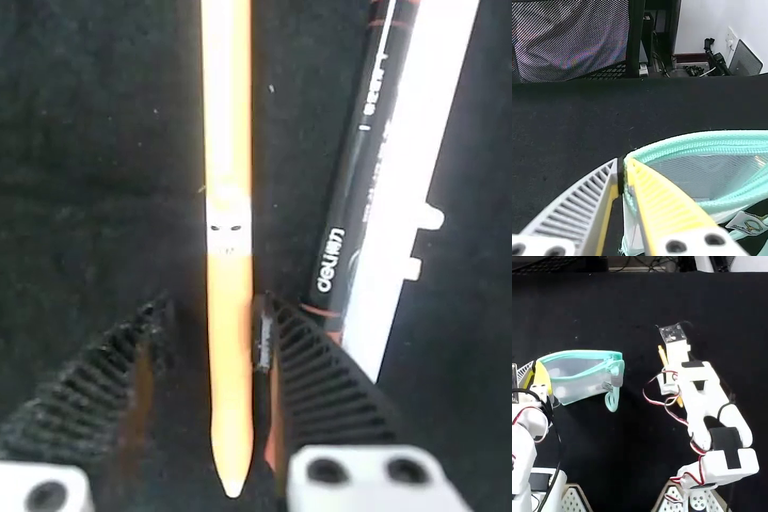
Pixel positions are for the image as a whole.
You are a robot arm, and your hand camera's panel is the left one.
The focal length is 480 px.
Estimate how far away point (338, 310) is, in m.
0.128
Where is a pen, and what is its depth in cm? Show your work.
Location: (228, 214)
Edge pixels: (207, 248), (251, 248)
Size in pixels = 251 - 207 = 44 px
Real size: about 1.2 cm
Depth = focal length * real size / size in pixels = 480 * 1.2 / 44 = 13.1 cm
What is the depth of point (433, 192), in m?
0.124
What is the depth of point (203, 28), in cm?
11.5
